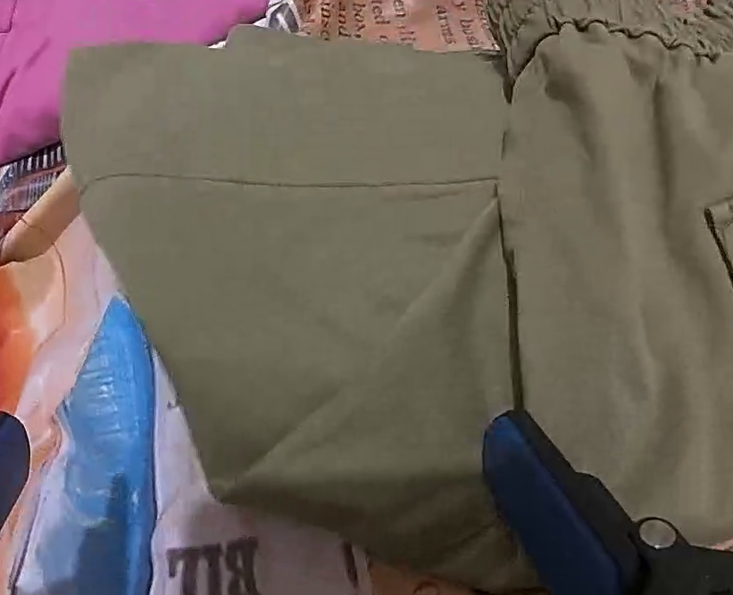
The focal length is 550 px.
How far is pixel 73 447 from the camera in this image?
16.6 cm

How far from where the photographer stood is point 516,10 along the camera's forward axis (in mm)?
173

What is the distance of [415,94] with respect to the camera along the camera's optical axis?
0.541ft

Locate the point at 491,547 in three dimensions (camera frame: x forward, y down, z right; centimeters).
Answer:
(10.7, 5.3, 2.8)

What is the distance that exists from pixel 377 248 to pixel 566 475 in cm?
7.2

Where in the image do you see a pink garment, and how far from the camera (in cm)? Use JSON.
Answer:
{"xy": [52, 32], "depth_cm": 28.3}

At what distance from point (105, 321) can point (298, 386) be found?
9.4 cm

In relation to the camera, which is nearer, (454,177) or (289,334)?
(289,334)

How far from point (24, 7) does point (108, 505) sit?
0.357 m

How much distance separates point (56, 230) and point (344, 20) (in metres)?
0.173

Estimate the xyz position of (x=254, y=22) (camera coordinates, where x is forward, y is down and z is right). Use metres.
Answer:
(0.251, -0.140, -0.053)

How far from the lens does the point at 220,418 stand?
0.399ft

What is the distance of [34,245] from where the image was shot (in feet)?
0.758

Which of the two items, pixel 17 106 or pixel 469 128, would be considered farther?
pixel 17 106

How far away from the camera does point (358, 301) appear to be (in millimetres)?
129

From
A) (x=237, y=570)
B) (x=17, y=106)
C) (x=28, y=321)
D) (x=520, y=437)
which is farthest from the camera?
(x=17, y=106)

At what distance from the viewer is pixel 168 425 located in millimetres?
155

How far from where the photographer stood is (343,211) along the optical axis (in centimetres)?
14.1

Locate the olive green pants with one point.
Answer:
[477,241]
